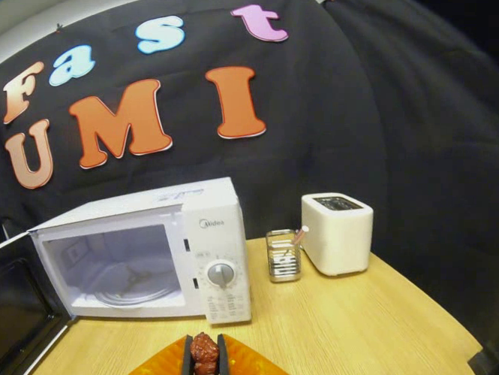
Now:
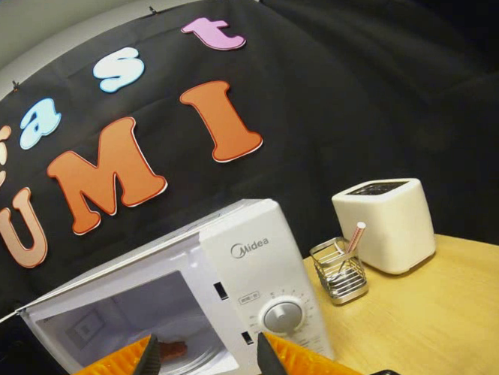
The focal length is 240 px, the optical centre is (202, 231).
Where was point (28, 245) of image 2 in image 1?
[33, 168]
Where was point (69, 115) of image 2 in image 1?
[102, 64]
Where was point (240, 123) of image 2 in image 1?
[251, 109]
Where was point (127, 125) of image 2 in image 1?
[152, 86]
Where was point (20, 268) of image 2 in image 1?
[20, 187]
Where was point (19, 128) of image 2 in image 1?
[52, 66]
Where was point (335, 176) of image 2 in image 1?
[317, 176]
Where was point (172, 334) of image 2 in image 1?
[144, 270]
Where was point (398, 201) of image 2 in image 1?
[347, 221]
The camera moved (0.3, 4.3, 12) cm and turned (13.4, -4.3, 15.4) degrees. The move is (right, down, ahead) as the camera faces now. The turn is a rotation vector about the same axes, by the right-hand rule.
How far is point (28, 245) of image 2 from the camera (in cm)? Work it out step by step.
In image 1: (33, 168)
Lens distortion: too large to triangulate
Depth by eye ~ 75.7 cm
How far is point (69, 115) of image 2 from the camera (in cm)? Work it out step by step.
In image 1: (102, 64)
Lens distortion: too large to triangulate
Depth by eye ~ 67.0 cm
